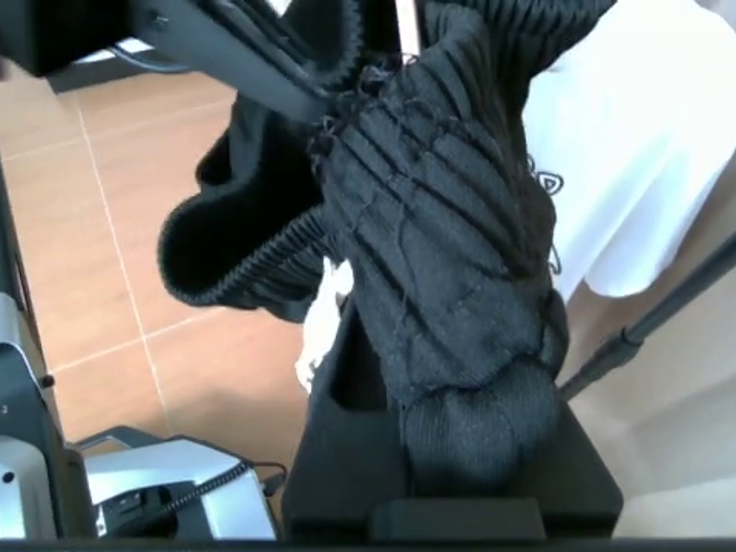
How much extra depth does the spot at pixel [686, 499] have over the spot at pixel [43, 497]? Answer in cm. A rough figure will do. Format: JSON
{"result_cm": 57}
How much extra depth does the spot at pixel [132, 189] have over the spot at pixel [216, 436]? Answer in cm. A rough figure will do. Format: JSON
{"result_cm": 36}
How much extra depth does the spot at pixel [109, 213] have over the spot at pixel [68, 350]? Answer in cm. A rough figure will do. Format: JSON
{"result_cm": 22}
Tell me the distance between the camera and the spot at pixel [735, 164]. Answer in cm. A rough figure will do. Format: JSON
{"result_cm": 53}
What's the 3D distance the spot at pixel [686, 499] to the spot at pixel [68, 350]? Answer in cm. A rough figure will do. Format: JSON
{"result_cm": 148}
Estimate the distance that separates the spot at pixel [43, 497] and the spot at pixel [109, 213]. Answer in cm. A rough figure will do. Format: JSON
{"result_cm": 135}
